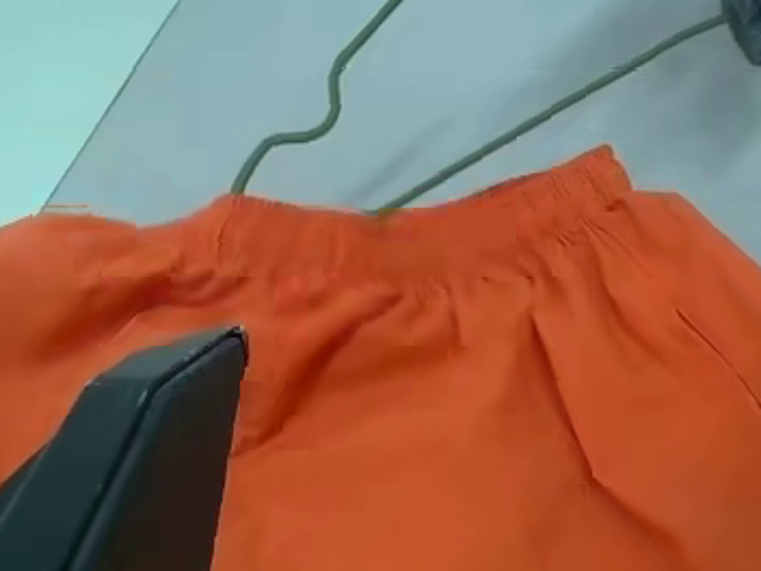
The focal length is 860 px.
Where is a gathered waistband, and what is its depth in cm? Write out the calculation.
Location: (258, 236)
Edges: (212, 251), (621, 198)
Apparent span = √((621 - 212)² + (251 - 198)²) = 412 px
True span ≈ 17.4 cm
Distance from the camera = focal length × true span / apparent span = 860 × 17.4 / 412 = 36.3 cm
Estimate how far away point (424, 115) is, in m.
0.467
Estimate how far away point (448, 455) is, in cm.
29.5
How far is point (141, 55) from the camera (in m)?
0.585
